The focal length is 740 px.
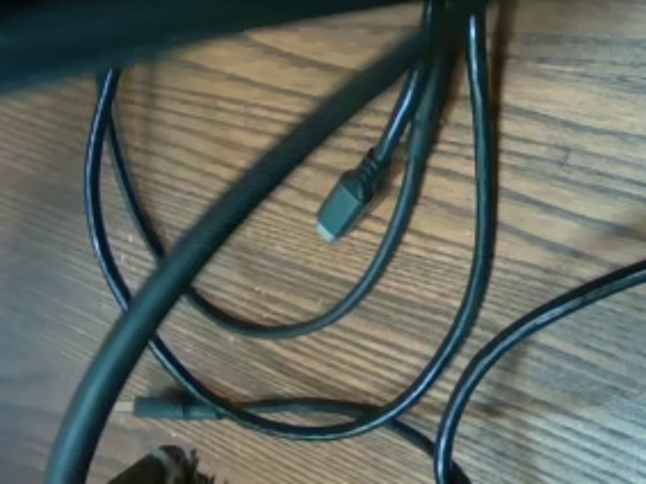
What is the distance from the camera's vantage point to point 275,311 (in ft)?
0.86

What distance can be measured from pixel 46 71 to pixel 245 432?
215 millimetres

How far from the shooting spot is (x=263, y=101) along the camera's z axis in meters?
0.24

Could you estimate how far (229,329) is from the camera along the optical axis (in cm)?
27.6

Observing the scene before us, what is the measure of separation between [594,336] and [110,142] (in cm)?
19.7

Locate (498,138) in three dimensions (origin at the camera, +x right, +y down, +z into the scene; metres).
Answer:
(0.047, -0.028, 0.192)

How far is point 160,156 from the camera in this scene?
0.923 ft

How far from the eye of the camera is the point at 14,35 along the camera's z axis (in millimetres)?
86

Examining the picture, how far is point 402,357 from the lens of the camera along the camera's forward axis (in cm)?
22.9

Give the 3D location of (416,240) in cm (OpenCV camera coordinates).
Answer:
(2.8, 0.0, 21.6)

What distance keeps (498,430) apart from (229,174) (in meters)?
0.12

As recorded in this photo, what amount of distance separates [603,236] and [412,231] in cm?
5.8

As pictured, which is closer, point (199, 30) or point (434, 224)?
point (199, 30)

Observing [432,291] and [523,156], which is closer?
[523,156]

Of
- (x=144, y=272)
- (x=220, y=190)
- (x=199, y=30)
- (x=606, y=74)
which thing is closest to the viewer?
(x=199, y=30)

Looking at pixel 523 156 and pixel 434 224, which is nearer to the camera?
pixel 523 156

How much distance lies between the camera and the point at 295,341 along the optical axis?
0.26 m

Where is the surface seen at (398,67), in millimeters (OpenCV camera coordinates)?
(21, -49, 207)

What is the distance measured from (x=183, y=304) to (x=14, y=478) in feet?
0.60

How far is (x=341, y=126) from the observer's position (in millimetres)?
225

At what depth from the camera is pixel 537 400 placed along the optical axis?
0.20 meters

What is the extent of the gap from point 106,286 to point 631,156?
22.3 centimetres

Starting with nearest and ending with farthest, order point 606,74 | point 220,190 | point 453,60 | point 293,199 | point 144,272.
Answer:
point 606,74 < point 453,60 < point 293,199 < point 220,190 < point 144,272
